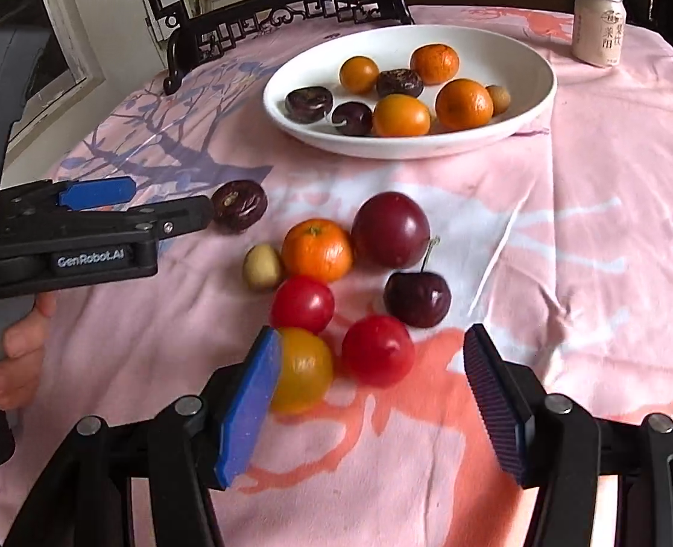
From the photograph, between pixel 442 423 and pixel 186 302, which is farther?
pixel 186 302

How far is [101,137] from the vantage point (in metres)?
0.450

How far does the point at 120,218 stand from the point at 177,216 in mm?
43

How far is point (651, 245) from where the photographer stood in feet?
0.514

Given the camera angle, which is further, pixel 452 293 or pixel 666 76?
pixel 666 76

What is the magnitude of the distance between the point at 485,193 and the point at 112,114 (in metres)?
0.568

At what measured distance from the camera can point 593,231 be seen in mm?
175

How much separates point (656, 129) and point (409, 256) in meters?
0.258

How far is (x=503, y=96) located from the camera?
24.3 cm

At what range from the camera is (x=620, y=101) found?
23.9cm

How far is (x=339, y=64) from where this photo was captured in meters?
0.353

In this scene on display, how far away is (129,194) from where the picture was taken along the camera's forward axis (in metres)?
0.234

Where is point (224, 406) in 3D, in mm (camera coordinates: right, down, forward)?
(-26, 31, 79)

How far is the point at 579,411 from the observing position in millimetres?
64

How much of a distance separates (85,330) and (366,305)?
0.197 meters

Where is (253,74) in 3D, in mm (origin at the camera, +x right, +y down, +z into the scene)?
(-112, -250, 418)

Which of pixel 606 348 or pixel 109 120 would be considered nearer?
pixel 606 348
